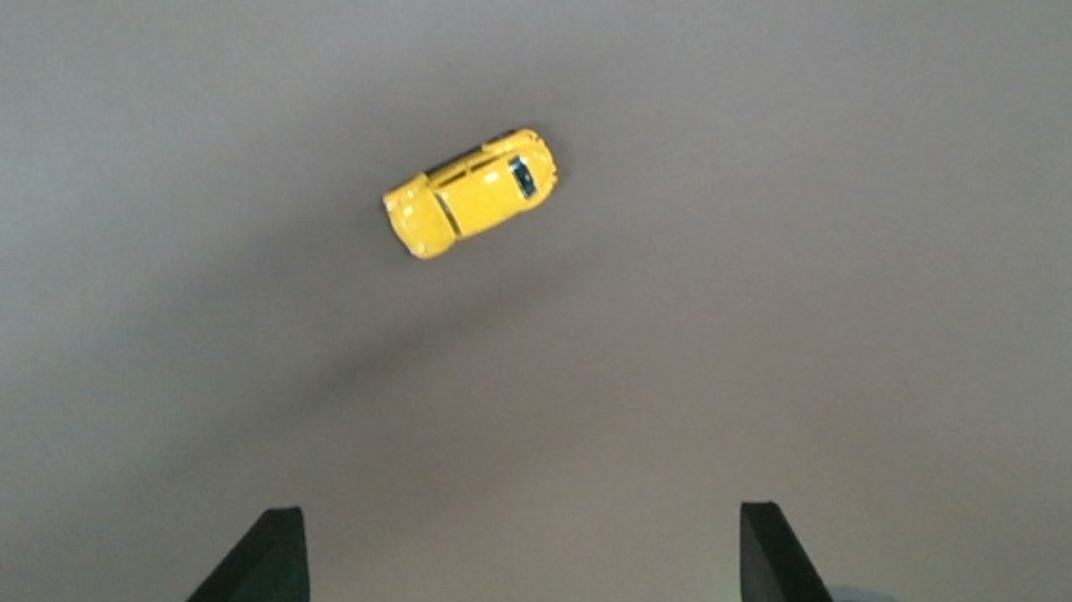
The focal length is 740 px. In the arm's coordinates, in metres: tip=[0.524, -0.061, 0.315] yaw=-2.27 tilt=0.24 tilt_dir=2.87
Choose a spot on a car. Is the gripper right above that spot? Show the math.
Car: at (473, 195)
Where the gripper would land: (502, 187)
Error right in the image ≈ -0.017 m
Error up in the image ≈ -0.004 m
Image right, in the arm's axes = (cos(yaw), sin(yaw)) = (cos(-2.27), sin(-2.27)) = (-0.644, -0.765)
Image up, in the arm's axes = (-sin(yaw), cos(yaw)) = (0.765, -0.644)
Move = error right × image right + error up × image up = -0.017 × (-0.644, -0.765) + (-0.004) × (0.765, -0.644) = (0.008, 0.016) m
New position = tip + move = (0.524, -0.061) + (0.008, 0.016) = (0.532, -0.045) m
Length of the move = √(0.008² + 0.016²) = 0.018 m
Lined up (within 0.02 m)? 0.018 < 0.02, so yes
